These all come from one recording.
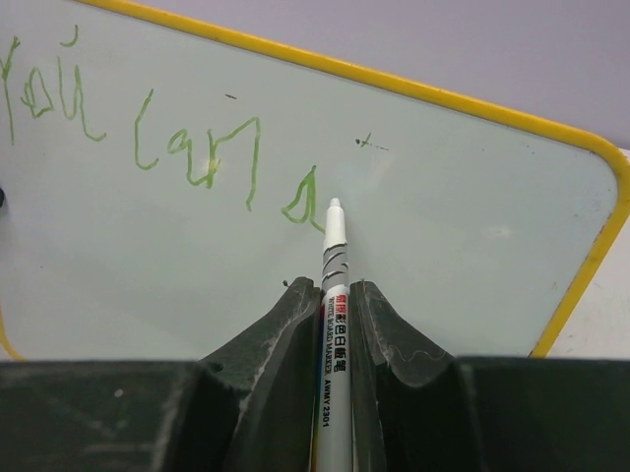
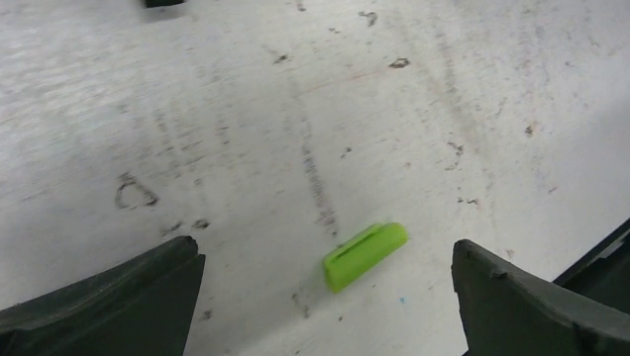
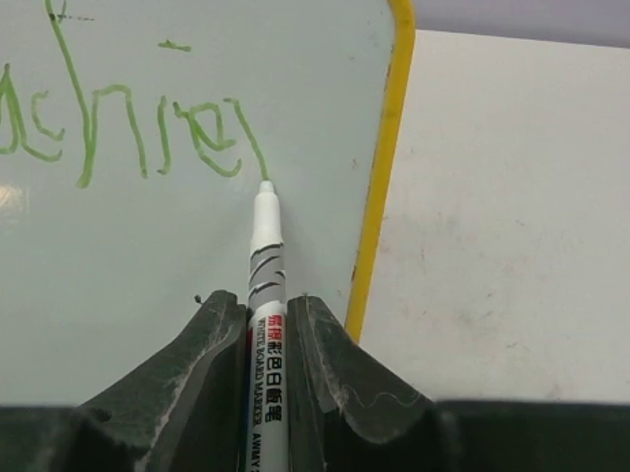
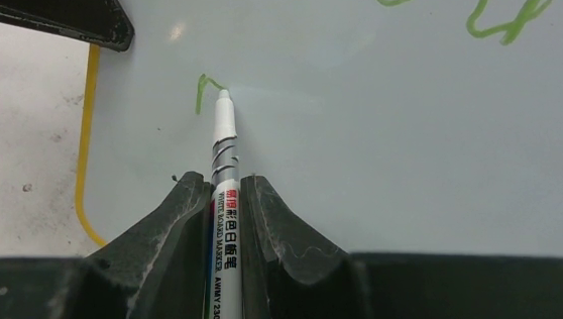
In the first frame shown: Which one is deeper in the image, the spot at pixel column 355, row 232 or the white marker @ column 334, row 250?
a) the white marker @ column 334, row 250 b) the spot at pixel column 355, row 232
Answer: b
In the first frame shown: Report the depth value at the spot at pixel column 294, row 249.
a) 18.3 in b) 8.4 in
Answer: b
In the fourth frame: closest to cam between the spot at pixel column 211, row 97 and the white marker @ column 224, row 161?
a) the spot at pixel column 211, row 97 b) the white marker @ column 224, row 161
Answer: b
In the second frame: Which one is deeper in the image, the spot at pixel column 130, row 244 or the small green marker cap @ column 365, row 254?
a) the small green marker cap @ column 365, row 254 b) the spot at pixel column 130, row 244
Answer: a
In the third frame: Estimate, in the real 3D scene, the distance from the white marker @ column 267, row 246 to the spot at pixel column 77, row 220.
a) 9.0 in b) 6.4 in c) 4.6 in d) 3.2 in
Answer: d
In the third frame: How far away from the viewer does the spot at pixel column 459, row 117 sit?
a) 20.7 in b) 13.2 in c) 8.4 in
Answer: a
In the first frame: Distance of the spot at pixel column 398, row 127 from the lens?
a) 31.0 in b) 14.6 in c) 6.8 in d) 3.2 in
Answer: c
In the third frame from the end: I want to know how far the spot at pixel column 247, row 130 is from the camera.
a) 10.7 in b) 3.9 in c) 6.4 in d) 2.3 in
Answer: c
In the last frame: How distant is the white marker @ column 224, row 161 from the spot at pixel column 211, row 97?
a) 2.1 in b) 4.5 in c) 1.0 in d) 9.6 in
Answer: a
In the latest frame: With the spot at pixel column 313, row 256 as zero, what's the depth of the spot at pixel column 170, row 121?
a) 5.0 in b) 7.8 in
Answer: a
